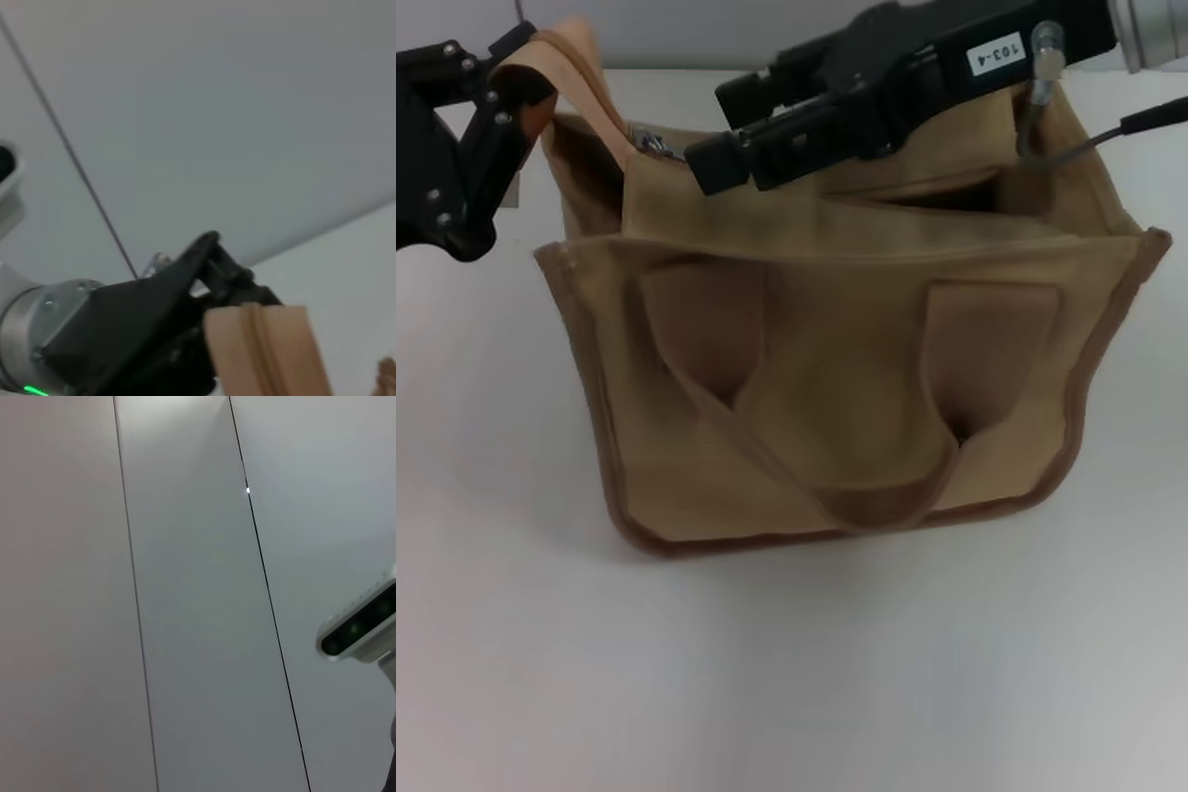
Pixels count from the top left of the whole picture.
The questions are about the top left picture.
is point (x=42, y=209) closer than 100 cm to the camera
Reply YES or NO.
YES
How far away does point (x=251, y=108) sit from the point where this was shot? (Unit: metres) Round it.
Maybe 0.71 m.
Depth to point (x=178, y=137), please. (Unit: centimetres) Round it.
71 cm from the camera.
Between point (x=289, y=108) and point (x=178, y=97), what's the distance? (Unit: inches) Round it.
Looks like 5 in.
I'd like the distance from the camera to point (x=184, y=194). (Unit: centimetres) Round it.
Its depth is about 74 cm.
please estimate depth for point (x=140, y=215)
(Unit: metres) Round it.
It's about 0.74 m away.
